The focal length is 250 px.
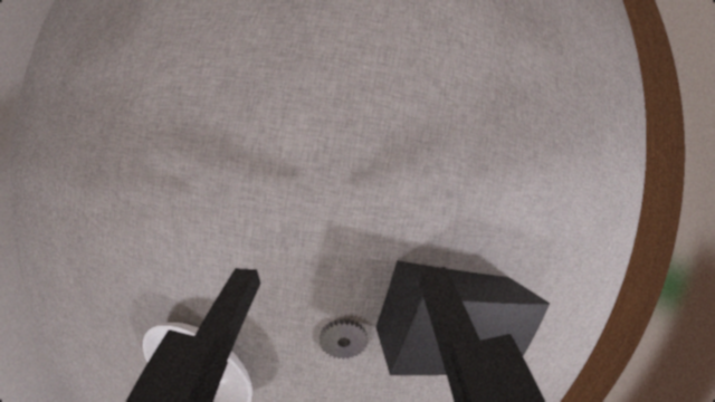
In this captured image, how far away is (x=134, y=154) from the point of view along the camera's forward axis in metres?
0.166

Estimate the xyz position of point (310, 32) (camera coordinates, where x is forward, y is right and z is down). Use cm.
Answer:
(17.1, -3.8, -13.5)

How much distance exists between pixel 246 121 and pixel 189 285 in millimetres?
153

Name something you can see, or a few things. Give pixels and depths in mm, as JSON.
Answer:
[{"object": "gear", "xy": [340, 331], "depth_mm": 195}, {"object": "box", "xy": [484, 305], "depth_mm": 144}]

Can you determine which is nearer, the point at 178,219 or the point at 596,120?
the point at 178,219

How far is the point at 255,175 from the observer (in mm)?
181

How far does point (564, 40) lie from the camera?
0.192 m

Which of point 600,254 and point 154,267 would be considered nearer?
point 154,267

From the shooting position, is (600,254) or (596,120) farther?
(600,254)

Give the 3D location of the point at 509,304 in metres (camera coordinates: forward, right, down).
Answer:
(0.147, 0.108, 0.073)

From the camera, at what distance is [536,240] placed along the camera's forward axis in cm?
21.5

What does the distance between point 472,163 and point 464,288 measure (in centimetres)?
10.2

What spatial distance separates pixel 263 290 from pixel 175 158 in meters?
0.134

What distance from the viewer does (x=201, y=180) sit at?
17.7 cm

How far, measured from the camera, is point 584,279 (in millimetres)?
235

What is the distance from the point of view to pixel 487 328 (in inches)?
5.79

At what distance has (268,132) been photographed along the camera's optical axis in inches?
7.01

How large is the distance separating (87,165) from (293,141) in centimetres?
24.0
